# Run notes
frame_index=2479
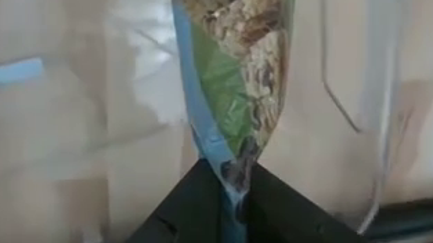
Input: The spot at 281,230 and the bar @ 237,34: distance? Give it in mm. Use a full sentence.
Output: From the spot at 281,230 to the bar @ 237,34 it is 38 mm.
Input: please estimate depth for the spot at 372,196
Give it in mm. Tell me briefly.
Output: The spot at 372,196 is at a depth of 354 mm.
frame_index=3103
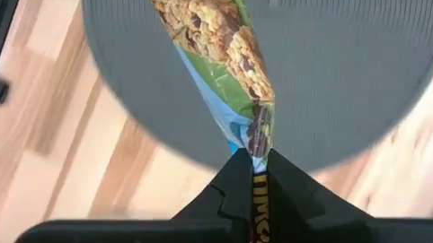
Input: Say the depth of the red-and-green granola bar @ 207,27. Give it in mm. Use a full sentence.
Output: The camera is separated from the red-and-green granola bar @ 207,27 by 98 mm.
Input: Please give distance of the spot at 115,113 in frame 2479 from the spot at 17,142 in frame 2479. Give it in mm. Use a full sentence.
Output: A string stretched from the spot at 115,113 in frame 2479 to the spot at 17,142 in frame 2479 would measure 55 mm.
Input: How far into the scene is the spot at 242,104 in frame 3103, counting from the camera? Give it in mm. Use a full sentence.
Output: The spot at 242,104 in frame 3103 sits 102 mm from the camera.
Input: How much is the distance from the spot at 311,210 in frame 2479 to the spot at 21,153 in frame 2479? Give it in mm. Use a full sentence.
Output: Measured in 3D, the distance from the spot at 311,210 in frame 2479 to the spot at 21,153 in frame 2479 is 202 mm.
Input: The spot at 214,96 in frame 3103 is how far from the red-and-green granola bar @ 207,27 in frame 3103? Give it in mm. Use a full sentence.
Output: The red-and-green granola bar @ 207,27 in frame 3103 and the spot at 214,96 in frame 3103 are 24 mm apart.
